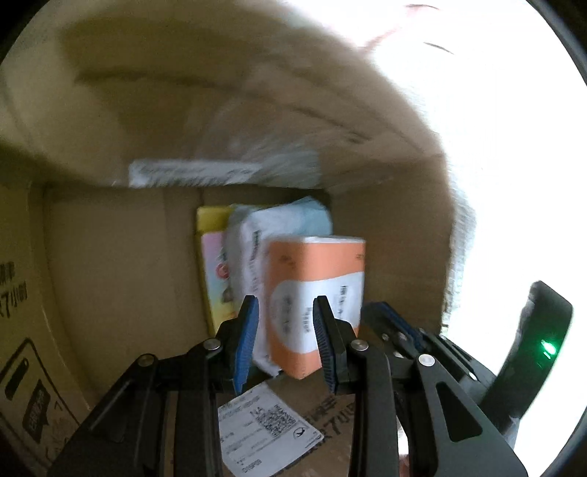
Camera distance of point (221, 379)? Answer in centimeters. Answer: 6.0 cm
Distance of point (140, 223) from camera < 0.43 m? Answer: yes
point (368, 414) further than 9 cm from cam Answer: no
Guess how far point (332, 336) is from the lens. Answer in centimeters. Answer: 8.2 cm
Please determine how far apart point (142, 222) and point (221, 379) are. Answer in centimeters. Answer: 19.7 cm
